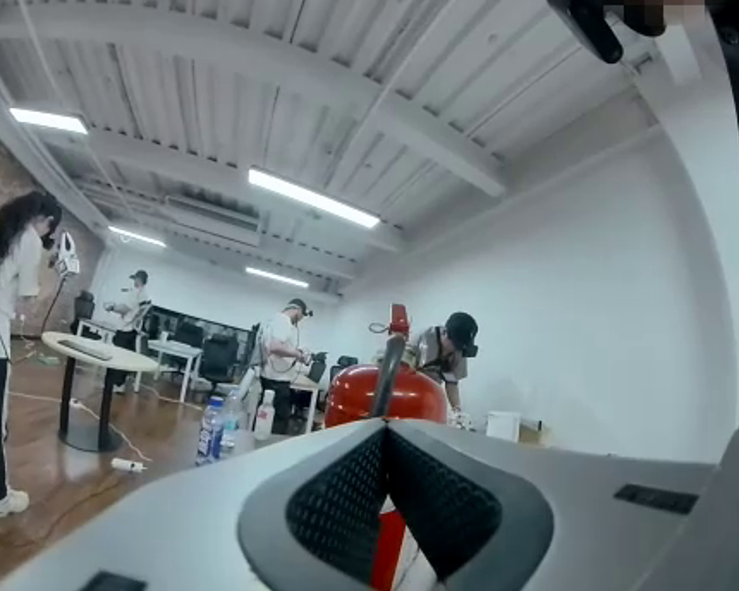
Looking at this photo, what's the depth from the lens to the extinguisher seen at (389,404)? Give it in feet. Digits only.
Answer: 0.7
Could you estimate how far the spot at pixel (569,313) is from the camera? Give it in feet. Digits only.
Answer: 4.8
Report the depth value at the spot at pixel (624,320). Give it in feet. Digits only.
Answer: 3.7
